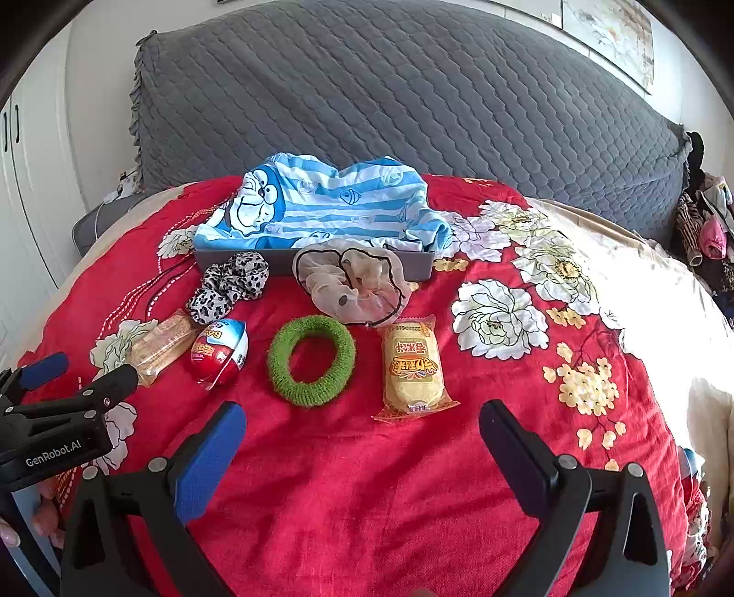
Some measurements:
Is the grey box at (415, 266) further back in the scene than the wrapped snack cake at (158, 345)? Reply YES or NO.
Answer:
YES
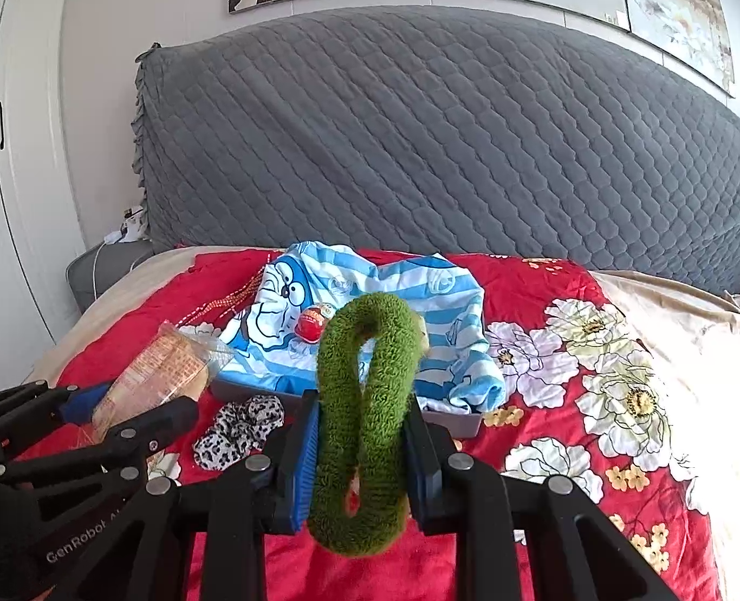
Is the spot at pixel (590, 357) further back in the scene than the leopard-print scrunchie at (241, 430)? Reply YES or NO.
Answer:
YES
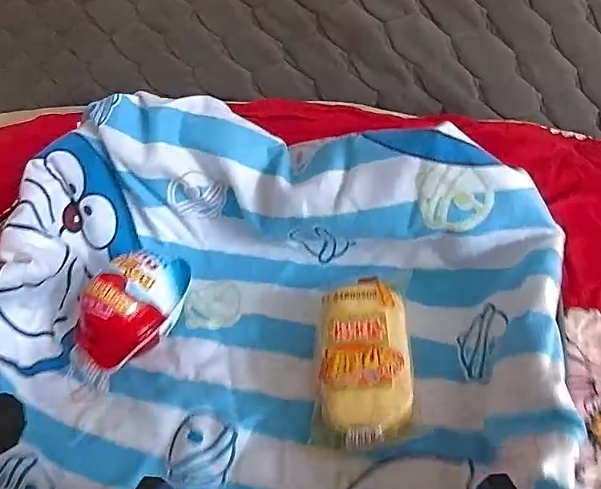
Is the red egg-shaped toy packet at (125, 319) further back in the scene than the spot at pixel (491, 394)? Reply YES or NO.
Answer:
YES
